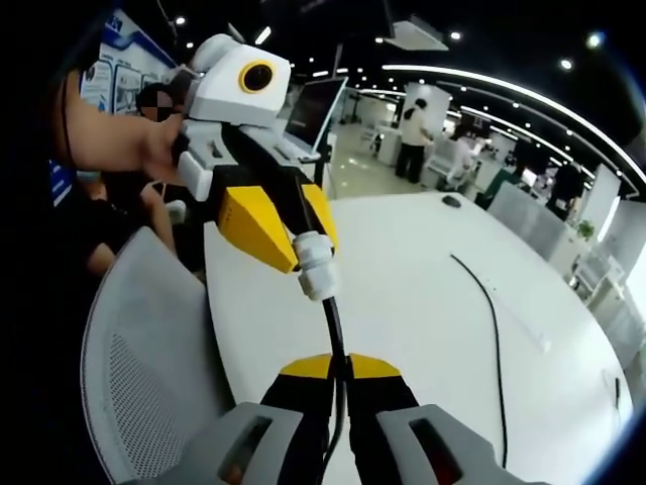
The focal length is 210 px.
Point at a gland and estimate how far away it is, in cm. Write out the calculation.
Position in the image: (315, 265)
Endpoints: (312, 232), (321, 300)
Span in pixels = sqrt((321 - 312)**2 + (300 - 232)**2) = 69 px
Real span ~ 3.2 cm
Depth = focal length * real span / span in pixels = 210 * 3.2 / 69 = 9.7 cm
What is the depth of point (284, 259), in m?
0.09
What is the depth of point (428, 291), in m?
0.41
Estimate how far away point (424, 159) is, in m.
3.05
